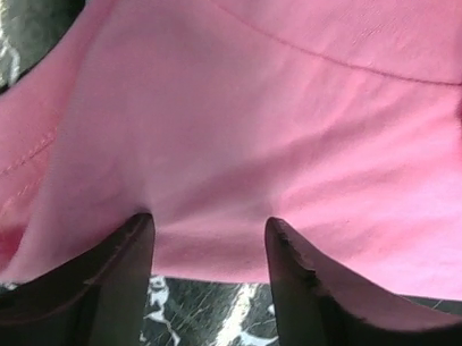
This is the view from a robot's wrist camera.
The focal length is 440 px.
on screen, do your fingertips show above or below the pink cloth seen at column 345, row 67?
below
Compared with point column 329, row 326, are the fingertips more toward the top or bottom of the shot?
top
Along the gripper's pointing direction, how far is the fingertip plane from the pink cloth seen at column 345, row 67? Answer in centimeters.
3
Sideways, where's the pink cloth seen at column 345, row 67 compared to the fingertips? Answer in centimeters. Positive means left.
-4
